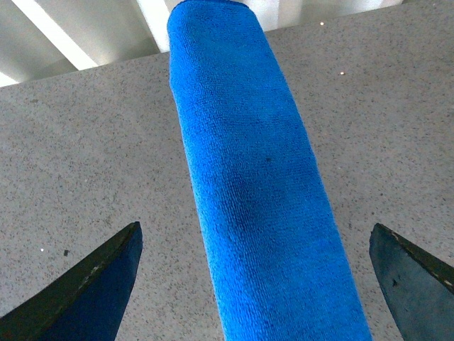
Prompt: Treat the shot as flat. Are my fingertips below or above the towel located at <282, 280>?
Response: above

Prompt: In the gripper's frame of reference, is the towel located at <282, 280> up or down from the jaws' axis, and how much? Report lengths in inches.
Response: 2.9 inches down

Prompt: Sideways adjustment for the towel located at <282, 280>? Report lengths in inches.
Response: 1.0 inches to the right

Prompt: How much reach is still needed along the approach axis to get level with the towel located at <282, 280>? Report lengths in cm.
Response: 4.2 centimeters

